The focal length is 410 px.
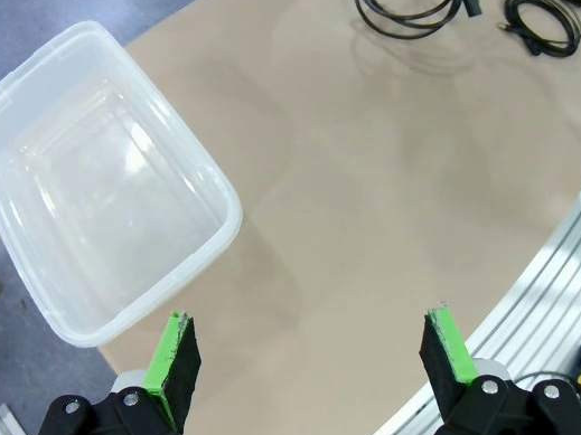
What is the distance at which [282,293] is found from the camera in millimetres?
435

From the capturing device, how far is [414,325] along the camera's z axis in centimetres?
42.7

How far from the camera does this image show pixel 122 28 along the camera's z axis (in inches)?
65.21

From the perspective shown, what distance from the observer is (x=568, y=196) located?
0.474 metres

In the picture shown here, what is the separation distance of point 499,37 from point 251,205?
476 mm

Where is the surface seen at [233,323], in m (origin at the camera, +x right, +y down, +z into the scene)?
(-0.062, 0.115, 0.425)

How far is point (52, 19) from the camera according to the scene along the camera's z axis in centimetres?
169.0

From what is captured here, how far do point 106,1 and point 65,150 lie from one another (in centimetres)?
171.4

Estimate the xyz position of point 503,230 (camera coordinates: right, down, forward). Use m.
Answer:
(0.265, 0.017, 0.458)

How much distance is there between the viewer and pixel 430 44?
21.01 inches

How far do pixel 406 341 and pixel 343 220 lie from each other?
0.508 feet

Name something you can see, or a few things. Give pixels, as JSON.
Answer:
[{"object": "clear plastic bin", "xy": [224, 210]}]

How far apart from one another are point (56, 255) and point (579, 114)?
30.03 inches

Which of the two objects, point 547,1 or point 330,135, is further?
point 547,1

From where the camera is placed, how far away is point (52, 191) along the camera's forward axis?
18.02 inches

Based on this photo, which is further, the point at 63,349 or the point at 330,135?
the point at 63,349

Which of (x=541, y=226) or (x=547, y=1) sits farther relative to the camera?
(x=547, y=1)

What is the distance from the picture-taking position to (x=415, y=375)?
1.348ft
